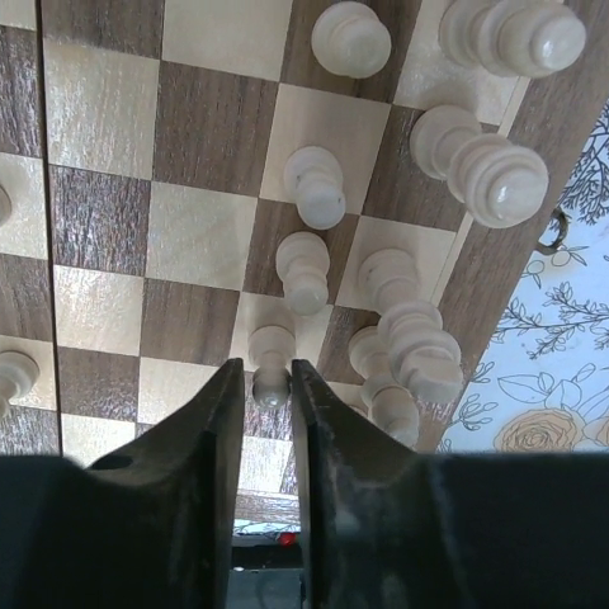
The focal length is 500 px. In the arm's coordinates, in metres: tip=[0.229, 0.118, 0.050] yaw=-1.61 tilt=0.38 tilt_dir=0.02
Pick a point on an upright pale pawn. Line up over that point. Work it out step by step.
Upright pale pawn: at (269, 349)
Where the gripper would land: (264, 374)
Error right in the image ≈ 0.002 m
Error up in the image ≈ 0.003 m
Image right, in the arm's axes = (cos(yaw), sin(yaw)) = (cos(-1.61), sin(-1.61)) = (-0.039, -0.999)
Image up, in the arm's axes = (-sin(yaw), cos(yaw)) = (0.999, -0.039)
Move = error right × image right + error up × image up = 0.002 × (-0.039, -0.999) + 0.003 × (0.999, -0.039) = (0.003, -0.002) m
Target = tip + move = (0.229, 0.118) + (0.003, -0.002) = (0.232, 0.116) m
Length of the move = √(0.003² + (-0.002)²) = 0.004 m
Lined up before moving (within 0.02 m)? 0.004 < 0.02, so yes
